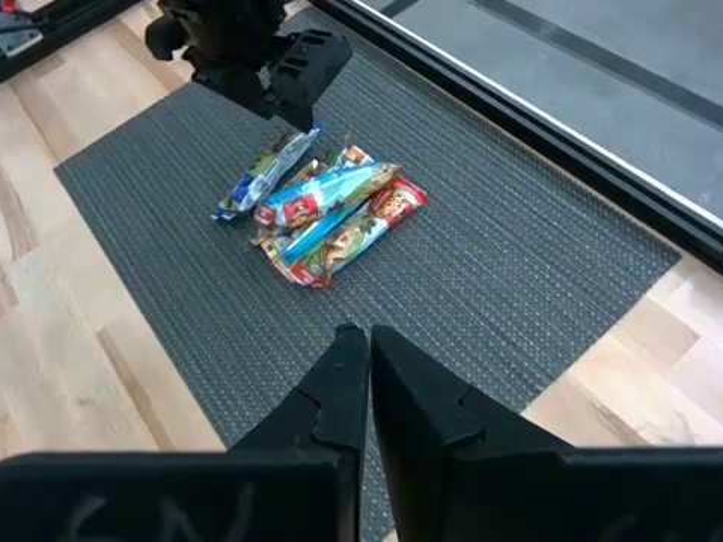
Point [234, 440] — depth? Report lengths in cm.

35.3 centimetres.

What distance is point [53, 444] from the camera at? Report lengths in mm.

364 millimetres.

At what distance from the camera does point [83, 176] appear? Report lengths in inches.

19.5 inches.

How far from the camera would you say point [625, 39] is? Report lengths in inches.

66.1 inches.

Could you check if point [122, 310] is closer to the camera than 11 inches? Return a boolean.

False

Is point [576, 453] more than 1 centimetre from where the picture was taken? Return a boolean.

True

